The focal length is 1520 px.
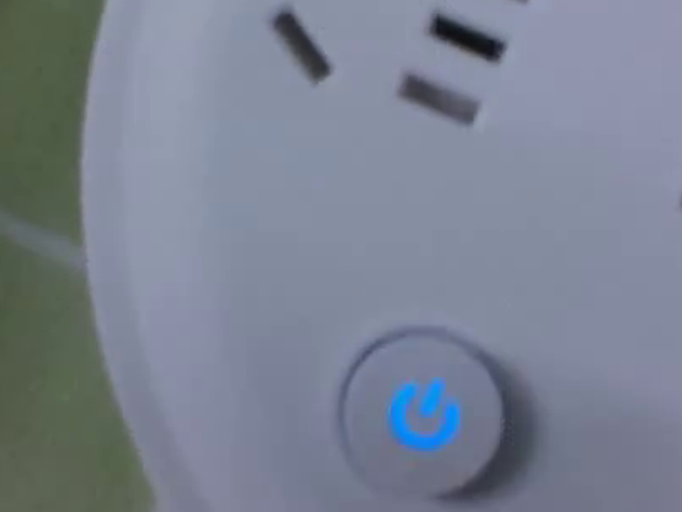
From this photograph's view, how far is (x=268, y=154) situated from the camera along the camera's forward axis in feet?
0.48

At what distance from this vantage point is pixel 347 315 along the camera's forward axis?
14.7 centimetres

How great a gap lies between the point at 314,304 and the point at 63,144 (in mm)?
48

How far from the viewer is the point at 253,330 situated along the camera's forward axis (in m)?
0.15

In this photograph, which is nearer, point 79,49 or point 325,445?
point 325,445

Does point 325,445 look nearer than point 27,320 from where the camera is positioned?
Yes

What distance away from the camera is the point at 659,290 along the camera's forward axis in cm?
14.5

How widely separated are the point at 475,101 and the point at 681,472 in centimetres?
4.0

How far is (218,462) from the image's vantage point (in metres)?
0.15

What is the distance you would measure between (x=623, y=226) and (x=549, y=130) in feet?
0.04

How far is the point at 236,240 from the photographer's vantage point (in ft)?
0.49

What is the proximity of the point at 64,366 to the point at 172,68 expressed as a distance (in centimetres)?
4.7

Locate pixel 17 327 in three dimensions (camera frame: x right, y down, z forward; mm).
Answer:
(-38, 8, 180)

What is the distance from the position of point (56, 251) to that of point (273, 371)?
4.3 cm

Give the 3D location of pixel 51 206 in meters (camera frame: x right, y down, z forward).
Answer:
(-0.034, -0.006, 0.180)

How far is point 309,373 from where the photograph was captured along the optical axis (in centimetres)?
14.7

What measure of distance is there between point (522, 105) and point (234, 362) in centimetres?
3.7

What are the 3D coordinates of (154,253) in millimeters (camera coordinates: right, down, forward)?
(-19, 0, 151)

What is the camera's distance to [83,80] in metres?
0.18

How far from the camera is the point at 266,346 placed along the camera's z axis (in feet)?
0.48
